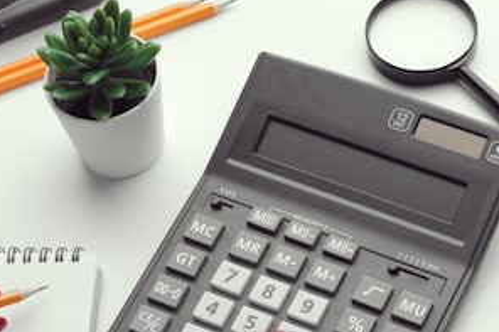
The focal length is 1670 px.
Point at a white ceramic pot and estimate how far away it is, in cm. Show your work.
Location: (118, 135)
Opposite edges: (68, 135), (164, 132)
Apparent size = sqrt((164 - 68)^2 + (135 - 132)^2) = 96 px
True size ≈ 5.1 cm
Depth = focal length * true size / apparent size = 1670 * 5.1 / 96 = 88.7 cm
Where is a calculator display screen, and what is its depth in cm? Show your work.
Location: (361, 171)
Opposite edges: (262, 135), (459, 204)
Apparent size = sqrt((459 - 262)^2 + (204 - 135)^2) = 209 px
True size ≈ 10.9 cm
Depth = focal length * true size / apparent size = 1670 * 10.9 / 209 = 87.1 cm
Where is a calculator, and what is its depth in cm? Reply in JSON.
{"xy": [312, 241], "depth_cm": 85.5}
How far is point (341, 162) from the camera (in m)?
0.875
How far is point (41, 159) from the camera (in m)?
0.915
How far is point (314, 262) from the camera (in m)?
0.852
